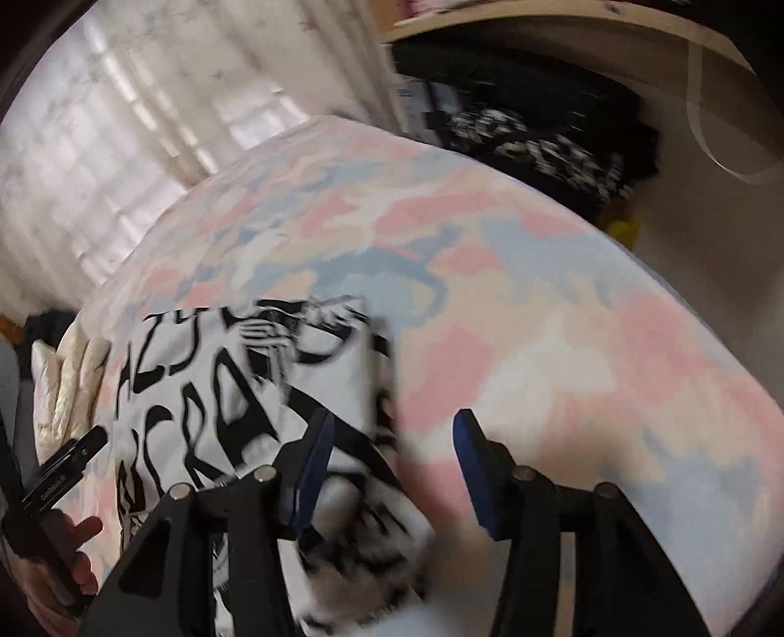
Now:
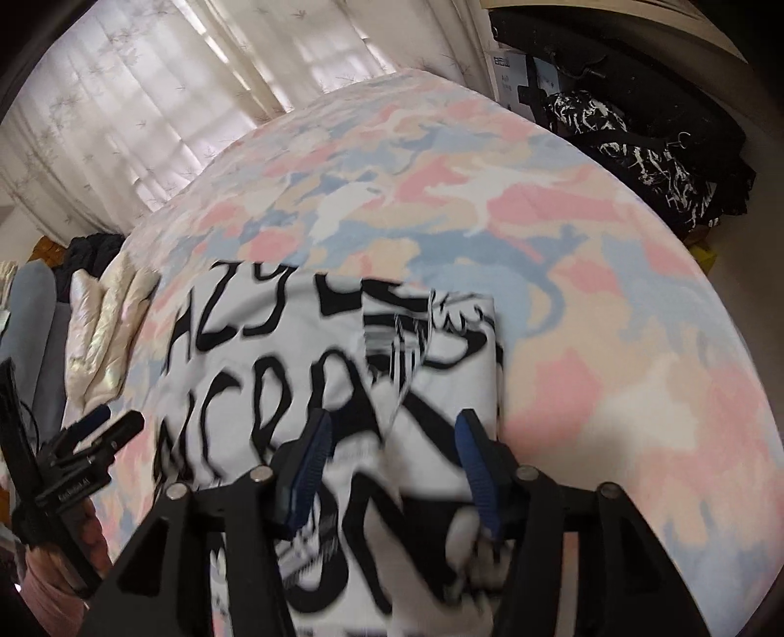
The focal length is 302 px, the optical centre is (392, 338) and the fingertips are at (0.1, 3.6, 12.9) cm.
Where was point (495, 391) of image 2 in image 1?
[369, 374]
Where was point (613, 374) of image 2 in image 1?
[504, 337]
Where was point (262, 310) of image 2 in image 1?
[183, 347]
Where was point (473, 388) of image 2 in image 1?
[348, 375]
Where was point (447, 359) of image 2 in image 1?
[320, 354]
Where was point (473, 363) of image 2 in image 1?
[347, 354]
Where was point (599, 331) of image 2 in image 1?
[483, 304]
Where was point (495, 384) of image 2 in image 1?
[371, 368]
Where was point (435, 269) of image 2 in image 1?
[329, 289]
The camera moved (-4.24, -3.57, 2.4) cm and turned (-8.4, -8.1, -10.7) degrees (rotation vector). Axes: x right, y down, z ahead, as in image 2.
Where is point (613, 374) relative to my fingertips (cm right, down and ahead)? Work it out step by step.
Same point in image 1: (504, 337)
Lens distortion: too large to triangulate
Depth by eye ≈ 15.8 cm
Right of the camera ≈ 14.4 cm
Down from the camera ≈ 2.3 cm
Offset = (right, down, depth) - fingertips = (14.4, 2.3, 15.8) - (0.1, 3.6, 12.9) = (14.3, -1.3, 2.9) cm
Would closing now pinch that exact spot? no
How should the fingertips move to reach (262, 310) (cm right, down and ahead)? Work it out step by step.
Same point in image 1: (183, 347)
Lens distortion: too large to triangulate
Depth by eye ≈ 22.8 cm
Right of the camera ≈ -10.6 cm
Down from the camera ≈ -2.3 cm
Offset = (right, down, depth) - fingertips = (-10.6, -2.3, 22.8) - (0.1, 3.6, 12.9) = (-10.7, -5.9, 9.9) cm
Would closing now pinch that exact spot? no
